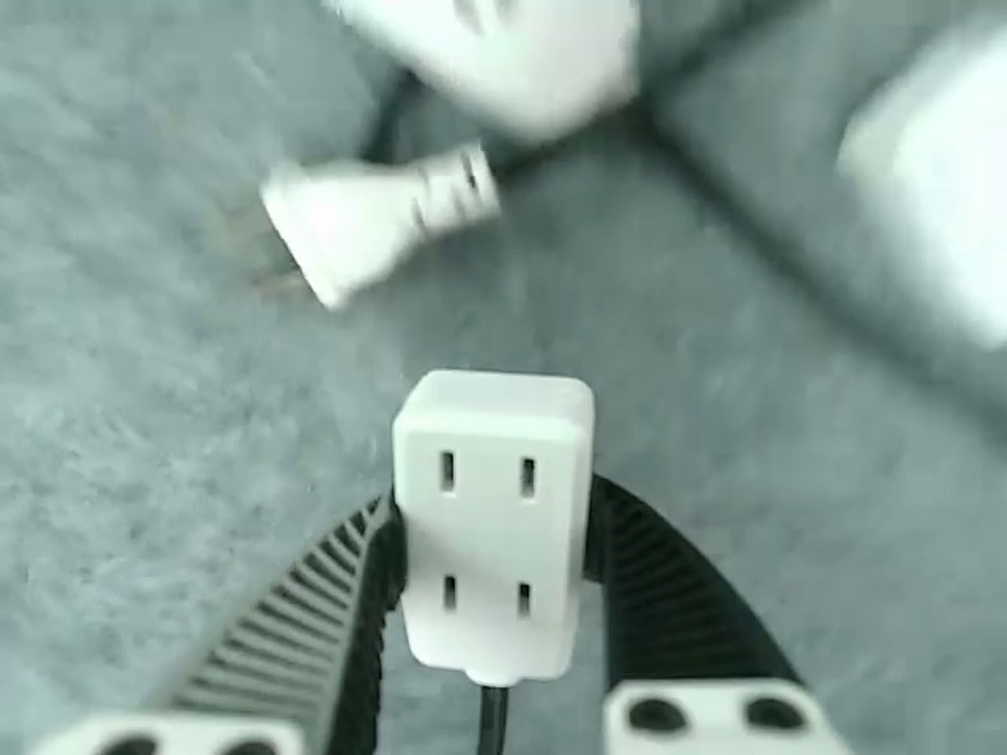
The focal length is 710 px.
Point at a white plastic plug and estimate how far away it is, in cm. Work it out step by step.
Position in the image: (491, 447)
Opposite edges: (406, 525), (583, 534)
Apparent size = √((583 - 406)² + (534 - 525)²) = 177 px
Physical size ≈ 2.9 cm
Distance from the camera = focal length · physical size / apparent size = 710 · 2.9 / 177 = 11.6 cm
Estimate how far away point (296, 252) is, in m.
0.13
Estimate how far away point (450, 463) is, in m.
0.11
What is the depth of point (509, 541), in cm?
11.4
